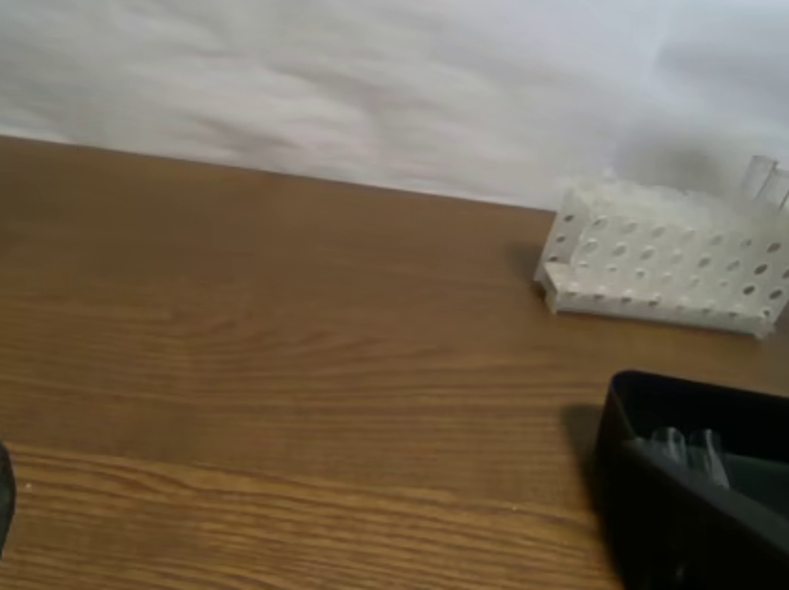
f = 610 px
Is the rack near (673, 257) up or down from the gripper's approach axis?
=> Down.
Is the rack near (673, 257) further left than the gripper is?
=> No.
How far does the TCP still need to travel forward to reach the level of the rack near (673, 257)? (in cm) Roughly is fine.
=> 34 centimetres.
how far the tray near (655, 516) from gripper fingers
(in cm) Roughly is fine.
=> 5 centimetres.
